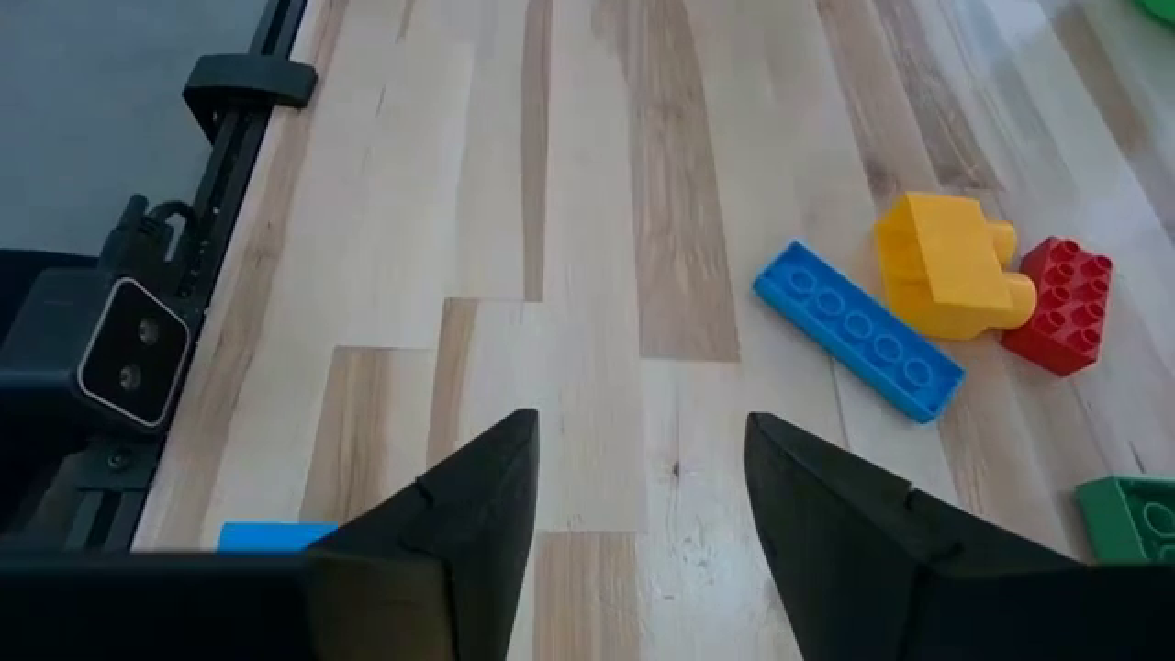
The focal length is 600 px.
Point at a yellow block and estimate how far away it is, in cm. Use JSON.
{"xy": [944, 248], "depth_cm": 27.4}
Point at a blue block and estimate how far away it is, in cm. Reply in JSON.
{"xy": [900, 364], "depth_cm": 26.4}
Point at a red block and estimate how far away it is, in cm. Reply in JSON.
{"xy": [1054, 340], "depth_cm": 27.1}
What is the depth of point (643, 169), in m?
0.315
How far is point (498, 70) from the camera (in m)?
0.339
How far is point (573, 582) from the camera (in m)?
0.219
